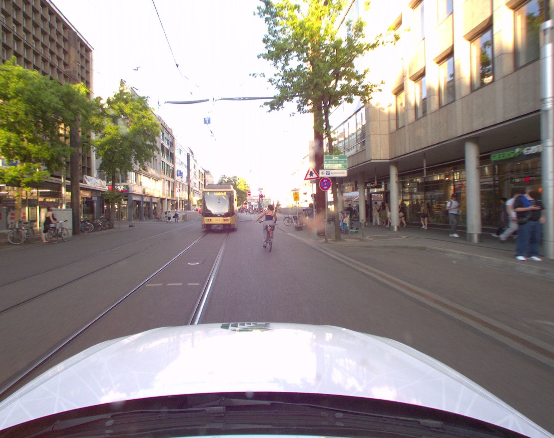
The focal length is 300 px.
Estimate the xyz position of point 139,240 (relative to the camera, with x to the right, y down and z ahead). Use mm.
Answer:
(-7391, 1148, 15363)

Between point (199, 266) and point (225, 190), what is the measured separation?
1233 centimetres

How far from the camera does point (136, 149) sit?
73.7 ft

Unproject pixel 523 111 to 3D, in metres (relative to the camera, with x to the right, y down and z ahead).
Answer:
(6.98, -3.06, 9.51)

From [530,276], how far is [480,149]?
924 cm

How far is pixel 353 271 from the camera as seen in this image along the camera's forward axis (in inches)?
308

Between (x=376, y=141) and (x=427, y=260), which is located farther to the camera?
(x=376, y=141)

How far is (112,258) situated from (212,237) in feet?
24.1

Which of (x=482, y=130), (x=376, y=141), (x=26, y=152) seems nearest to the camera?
(x=482, y=130)

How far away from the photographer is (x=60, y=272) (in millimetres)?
7343

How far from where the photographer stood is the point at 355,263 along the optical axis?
911 centimetres

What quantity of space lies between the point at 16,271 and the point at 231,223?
42.9ft

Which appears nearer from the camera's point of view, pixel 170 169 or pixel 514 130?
pixel 514 130

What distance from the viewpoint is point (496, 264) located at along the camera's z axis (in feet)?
26.8

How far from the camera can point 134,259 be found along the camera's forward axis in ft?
31.0

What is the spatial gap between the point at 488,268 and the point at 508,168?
15017 mm

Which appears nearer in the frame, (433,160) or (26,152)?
(26,152)

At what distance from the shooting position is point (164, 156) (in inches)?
2310

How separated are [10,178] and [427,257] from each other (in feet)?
53.8

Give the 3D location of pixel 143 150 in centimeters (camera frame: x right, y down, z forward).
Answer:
(-1055, -535, 2252)

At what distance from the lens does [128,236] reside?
57.3 ft

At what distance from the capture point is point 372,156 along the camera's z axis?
1699 cm

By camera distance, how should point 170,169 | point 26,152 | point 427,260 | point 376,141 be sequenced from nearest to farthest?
point 427,260 < point 26,152 < point 376,141 < point 170,169
